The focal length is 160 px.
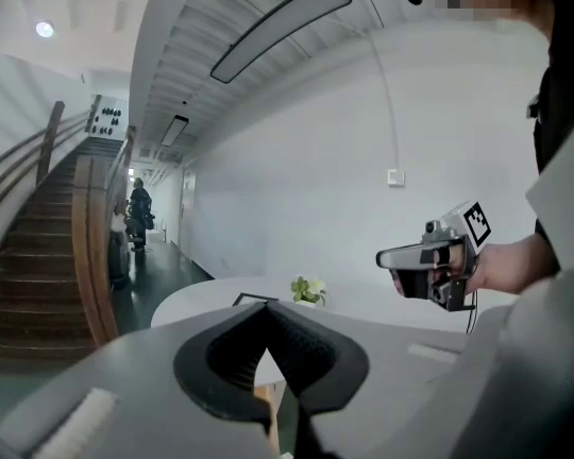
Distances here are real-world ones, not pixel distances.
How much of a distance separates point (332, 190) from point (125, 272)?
8.535 ft

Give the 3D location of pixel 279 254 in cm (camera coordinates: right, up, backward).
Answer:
(-6.8, -21.8, -138.4)

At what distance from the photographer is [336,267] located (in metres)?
1.062

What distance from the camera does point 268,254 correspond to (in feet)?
4.811

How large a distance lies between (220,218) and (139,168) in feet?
10.458

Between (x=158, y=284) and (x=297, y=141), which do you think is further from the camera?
(x=158, y=284)

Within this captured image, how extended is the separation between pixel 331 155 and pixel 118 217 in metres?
2.675

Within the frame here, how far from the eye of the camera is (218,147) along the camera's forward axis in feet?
6.945

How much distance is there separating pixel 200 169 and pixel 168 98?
131.6 cm

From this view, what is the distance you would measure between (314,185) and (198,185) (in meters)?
2.356

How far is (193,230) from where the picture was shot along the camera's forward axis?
268.3 centimetres

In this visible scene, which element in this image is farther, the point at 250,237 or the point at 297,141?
the point at 250,237

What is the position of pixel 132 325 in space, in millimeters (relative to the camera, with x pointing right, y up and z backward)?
(-1369, -904, -935)

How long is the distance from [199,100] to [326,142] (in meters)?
1.972

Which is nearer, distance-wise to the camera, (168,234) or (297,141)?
(297,141)

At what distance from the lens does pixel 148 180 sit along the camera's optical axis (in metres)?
3.197

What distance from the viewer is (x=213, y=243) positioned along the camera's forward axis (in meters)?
2.171

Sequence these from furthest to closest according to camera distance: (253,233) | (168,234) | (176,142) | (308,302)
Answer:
(168,234)
(176,142)
(253,233)
(308,302)

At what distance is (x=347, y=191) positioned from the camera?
3.326 ft

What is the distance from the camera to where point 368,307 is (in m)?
0.586

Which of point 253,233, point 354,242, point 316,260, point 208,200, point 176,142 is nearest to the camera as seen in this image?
point 354,242

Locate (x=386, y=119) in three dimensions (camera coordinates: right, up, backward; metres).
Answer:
(0.642, 0.678, -0.817)

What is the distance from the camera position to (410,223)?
2.577ft
